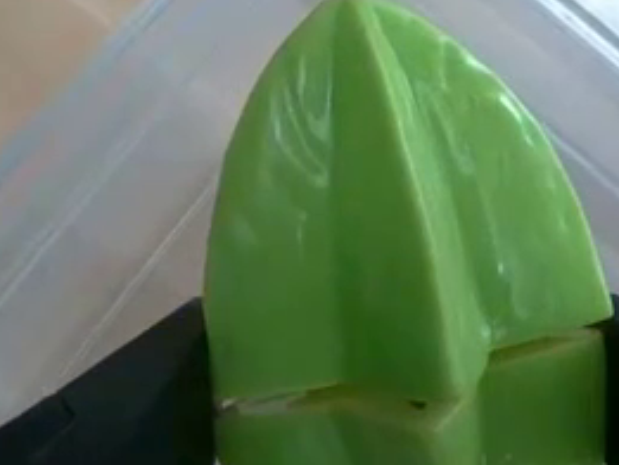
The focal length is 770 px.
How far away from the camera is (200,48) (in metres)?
0.21

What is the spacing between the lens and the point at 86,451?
0.07 m

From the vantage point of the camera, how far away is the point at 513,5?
24.6cm

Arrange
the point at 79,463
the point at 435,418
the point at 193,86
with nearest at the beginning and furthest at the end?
the point at 79,463 → the point at 435,418 → the point at 193,86

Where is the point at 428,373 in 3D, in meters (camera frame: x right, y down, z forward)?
(0.013, 0.016, 0.086)

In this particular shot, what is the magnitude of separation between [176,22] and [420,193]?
141 millimetres

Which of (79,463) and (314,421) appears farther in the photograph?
(314,421)

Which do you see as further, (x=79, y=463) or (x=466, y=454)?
(x=466, y=454)

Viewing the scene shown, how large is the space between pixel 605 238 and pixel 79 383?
19.4cm

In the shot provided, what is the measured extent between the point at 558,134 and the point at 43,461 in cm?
20.8

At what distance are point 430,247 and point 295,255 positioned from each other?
1.6 centimetres

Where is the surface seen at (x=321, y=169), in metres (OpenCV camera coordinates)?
(0.001, -0.008, 0.092)

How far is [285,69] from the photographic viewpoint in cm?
9.5

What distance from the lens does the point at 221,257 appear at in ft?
0.31

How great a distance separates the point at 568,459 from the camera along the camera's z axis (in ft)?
0.30

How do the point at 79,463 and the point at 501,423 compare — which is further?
the point at 501,423

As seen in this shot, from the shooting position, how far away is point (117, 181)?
0.635 feet

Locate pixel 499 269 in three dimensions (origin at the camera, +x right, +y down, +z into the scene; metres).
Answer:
(0.022, 0.004, 0.090)

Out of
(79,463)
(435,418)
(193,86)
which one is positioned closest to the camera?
(79,463)

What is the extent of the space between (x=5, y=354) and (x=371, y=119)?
122mm

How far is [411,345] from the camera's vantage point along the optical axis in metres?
0.09

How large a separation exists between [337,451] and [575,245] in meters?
0.04

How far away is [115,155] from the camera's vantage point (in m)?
0.20
